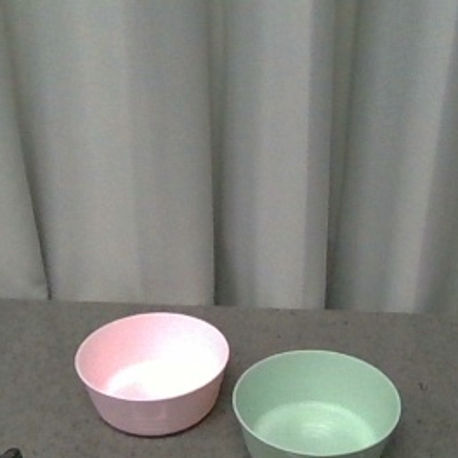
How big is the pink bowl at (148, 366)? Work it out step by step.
Physical size: about 11.4 cm
Opposite edges: (78, 373), (222, 373)
Size in pixels = 222 - 78 = 144 px
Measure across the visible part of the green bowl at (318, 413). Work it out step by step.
Physical size: about 11.5 cm
Opposite edges: (240, 420), (398, 420)
Size in pixels = 398 - 240 = 158 px
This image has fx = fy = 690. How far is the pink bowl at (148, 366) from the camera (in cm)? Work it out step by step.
Distance from the camera = focal length * physical size / size in pixels = 690 * 11.4 / 144 = 54.6 cm
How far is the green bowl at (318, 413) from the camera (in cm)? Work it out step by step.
Distance from the camera = focal length * physical size / size in pixels = 690 * 11.5 / 158 = 50.2 cm
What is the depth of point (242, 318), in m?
0.685
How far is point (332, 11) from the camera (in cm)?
56.6
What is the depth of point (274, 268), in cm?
70.0
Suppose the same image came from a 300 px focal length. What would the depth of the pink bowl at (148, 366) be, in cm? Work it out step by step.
Distance from the camera = focal length * physical size / size in pixels = 300 * 11.4 / 144 = 23.8 cm
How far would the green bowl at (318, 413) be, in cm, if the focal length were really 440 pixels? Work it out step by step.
Distance from the camera = focal length * physical size / size in pixels = 440 * 11.5 / 158 = 32.0 cm
